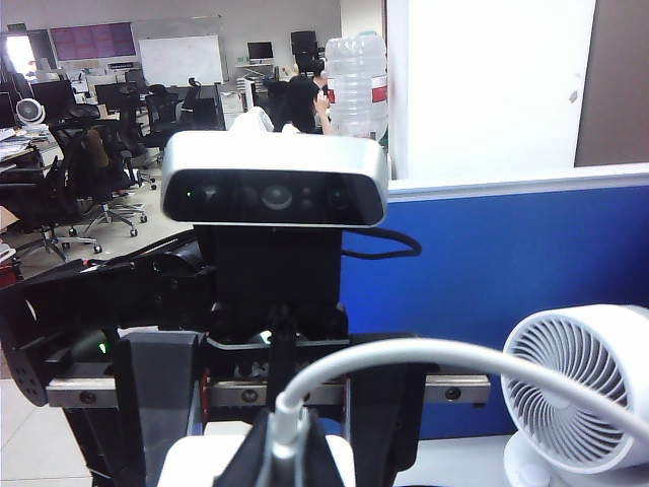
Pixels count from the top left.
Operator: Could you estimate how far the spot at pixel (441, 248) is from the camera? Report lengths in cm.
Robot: roughly 61 centimeters
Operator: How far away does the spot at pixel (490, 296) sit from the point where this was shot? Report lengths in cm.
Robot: roughly 65 centimeters
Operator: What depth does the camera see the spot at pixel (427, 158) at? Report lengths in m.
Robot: roughly 1.65 meters
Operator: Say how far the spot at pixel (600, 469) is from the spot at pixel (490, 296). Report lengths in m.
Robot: roughly 0.23 meters
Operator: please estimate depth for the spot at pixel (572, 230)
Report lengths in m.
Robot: roughly 0.60 meters
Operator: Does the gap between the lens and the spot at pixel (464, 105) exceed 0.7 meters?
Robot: yes
